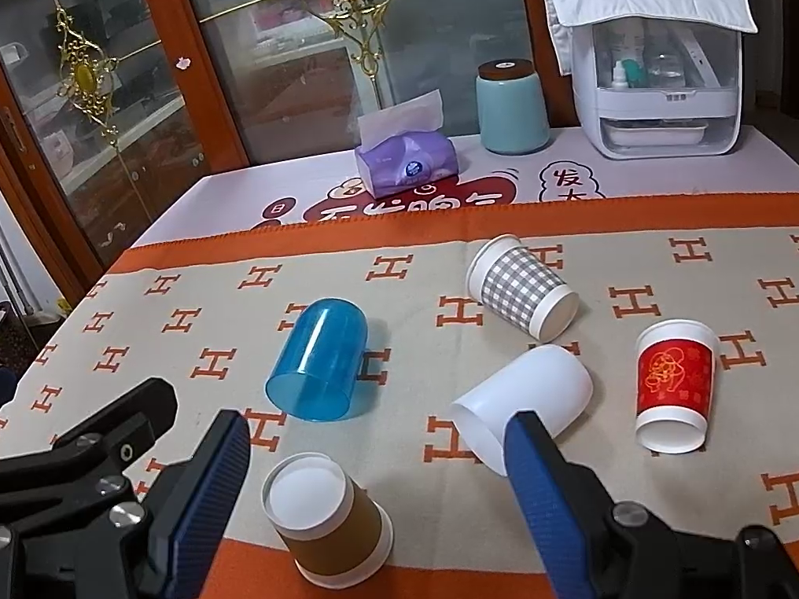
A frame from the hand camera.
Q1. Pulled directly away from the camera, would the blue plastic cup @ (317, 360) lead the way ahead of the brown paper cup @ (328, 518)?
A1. yes

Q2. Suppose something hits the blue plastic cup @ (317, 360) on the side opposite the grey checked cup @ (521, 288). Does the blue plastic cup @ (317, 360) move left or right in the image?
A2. right

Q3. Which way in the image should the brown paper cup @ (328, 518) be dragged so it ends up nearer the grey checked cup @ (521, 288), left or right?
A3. right

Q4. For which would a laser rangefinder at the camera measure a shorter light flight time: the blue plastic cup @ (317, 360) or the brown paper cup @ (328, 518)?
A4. the brown paper cup

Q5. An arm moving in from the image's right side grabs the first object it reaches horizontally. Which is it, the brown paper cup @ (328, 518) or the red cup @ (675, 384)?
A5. the red cup

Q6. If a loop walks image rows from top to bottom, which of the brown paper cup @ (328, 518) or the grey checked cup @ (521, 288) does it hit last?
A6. the brown paper cup

